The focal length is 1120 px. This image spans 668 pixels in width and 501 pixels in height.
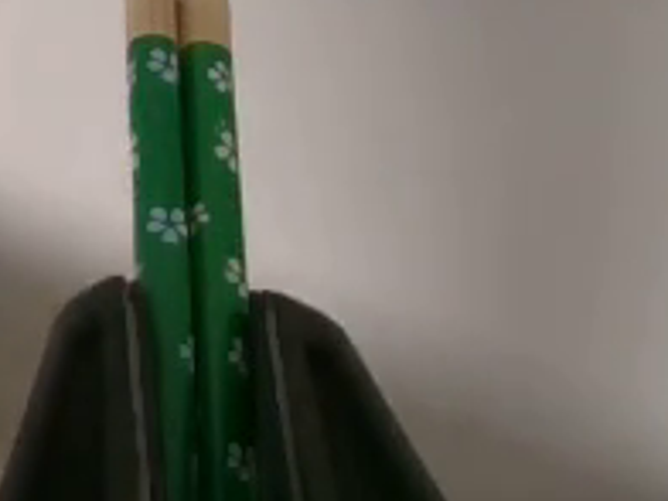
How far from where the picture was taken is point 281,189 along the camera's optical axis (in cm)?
33.1

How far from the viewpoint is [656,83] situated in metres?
0.317

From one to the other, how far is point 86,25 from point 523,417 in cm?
17.1

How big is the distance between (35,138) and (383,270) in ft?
0.366

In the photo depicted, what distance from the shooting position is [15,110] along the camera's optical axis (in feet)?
1.095

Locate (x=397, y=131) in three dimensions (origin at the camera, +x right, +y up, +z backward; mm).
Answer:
(16, 33, -326)

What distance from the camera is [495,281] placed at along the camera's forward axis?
0.331m

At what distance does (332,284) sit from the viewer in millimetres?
333

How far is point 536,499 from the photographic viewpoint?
1.113 ft

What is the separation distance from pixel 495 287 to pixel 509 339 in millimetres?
16

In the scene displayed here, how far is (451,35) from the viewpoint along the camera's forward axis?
32.0 cm

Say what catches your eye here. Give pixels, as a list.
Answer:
- chopsticks [178,120]

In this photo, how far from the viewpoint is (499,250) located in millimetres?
330

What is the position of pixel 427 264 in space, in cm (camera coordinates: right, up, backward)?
(2.5, -0.4, -33.2)
